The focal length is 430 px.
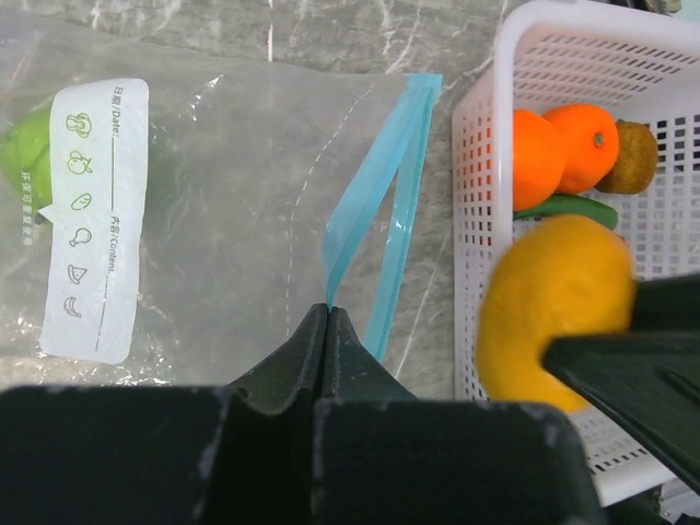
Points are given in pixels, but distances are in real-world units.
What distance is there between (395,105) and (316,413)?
13.41 inches

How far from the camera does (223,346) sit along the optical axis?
30.9cm

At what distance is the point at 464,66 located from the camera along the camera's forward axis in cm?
36.2

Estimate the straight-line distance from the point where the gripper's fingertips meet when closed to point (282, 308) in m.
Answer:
0.180

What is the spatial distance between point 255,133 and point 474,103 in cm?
15.9

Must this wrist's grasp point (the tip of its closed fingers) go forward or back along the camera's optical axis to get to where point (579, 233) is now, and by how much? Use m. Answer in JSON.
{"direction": "forward", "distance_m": 0.020}

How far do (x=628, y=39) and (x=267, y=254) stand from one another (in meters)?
0.297

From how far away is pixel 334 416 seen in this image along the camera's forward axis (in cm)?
3.2

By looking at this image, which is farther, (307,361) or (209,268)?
(209,268)

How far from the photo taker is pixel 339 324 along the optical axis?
0.405 ft

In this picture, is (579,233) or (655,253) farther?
(655,253)

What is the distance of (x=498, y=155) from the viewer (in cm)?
25.6

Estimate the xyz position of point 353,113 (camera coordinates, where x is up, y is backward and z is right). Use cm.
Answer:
(11.7, -33.0, 0.4)

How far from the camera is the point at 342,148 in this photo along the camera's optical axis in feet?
1.080

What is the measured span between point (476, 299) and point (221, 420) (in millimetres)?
309

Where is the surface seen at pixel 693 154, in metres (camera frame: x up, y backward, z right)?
(0.098, -0.374, 0.306)

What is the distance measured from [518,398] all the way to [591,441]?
0.279m

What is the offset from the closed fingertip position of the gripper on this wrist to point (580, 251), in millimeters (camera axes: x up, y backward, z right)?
(23, -14, 95)

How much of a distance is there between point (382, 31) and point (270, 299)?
0.738ft

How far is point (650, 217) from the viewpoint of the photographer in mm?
405

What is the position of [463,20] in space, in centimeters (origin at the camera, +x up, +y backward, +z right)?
(20.7, -35.8, 9.7)

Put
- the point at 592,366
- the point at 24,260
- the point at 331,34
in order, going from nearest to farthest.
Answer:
the point at 592,366 → the point at 24,260 → the point at 331,34

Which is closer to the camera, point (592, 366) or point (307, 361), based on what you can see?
point (307, 361)

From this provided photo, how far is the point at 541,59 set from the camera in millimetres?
307

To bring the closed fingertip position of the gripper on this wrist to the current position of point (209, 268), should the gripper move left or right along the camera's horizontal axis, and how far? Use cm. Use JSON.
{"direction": "left", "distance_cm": 9.2}

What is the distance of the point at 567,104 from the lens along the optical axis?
0.386 meters

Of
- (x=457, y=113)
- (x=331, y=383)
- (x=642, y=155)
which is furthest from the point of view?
(x=642, y=155)
